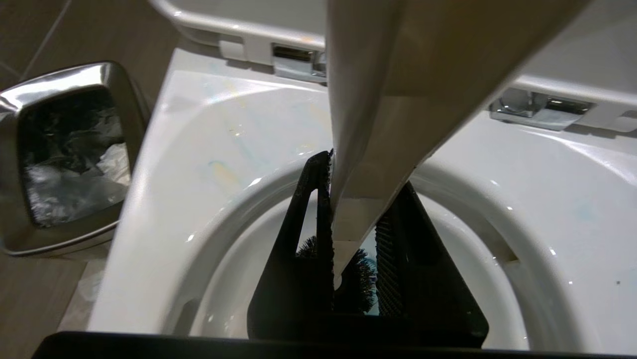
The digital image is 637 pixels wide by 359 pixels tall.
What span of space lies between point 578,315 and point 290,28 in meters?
0.274

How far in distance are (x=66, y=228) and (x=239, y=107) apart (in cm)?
25.3

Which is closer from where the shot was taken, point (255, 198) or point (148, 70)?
point (255, 198)

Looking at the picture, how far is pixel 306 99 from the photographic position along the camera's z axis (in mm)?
252

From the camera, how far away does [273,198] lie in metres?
0.264

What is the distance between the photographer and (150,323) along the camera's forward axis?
0.204 metres

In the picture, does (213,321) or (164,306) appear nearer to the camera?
(164,306)

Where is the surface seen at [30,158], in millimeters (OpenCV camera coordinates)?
(-350, -24, 385)

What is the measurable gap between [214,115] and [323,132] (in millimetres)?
85

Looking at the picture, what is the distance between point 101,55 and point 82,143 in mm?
165

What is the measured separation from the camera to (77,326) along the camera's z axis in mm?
573

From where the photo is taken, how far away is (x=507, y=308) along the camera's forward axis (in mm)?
258

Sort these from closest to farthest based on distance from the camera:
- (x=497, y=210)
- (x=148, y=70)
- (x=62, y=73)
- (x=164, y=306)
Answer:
1. (x=164, y=306)
2. (x=497, y=210)
3. (x=62, y=73)
4. (x=148, y=70)

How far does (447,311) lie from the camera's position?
0.231ft

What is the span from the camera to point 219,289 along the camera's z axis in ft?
0.919

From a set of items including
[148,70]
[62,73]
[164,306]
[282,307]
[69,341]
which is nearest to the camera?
[69,341]

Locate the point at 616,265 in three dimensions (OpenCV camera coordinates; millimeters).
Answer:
(207, 60, 219)

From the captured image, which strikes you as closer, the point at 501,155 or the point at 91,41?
the point at 501,155

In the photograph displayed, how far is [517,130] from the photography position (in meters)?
0.246

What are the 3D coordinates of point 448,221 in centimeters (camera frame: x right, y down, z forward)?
(11.2, 3.6, 27.5)

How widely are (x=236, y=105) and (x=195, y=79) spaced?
0.041 meters

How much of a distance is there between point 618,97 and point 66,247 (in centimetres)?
50.0

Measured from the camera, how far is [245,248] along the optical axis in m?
0.289
